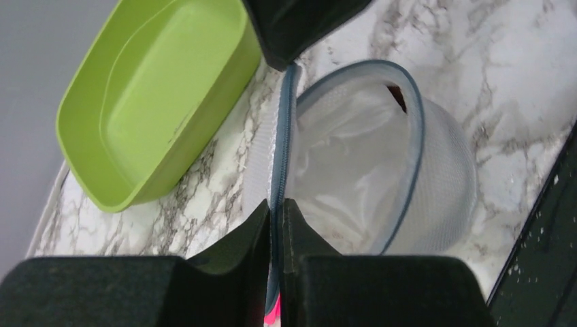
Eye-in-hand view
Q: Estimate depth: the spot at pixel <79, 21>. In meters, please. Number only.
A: 0.543
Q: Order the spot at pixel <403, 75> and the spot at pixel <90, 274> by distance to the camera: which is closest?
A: spot at pixel <90, 274>
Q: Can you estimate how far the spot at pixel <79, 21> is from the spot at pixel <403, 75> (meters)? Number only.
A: 0.624
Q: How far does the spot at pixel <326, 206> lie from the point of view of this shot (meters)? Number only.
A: 0.284
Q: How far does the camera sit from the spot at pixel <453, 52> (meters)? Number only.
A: 0.318
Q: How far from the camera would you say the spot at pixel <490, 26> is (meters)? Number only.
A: 0.307
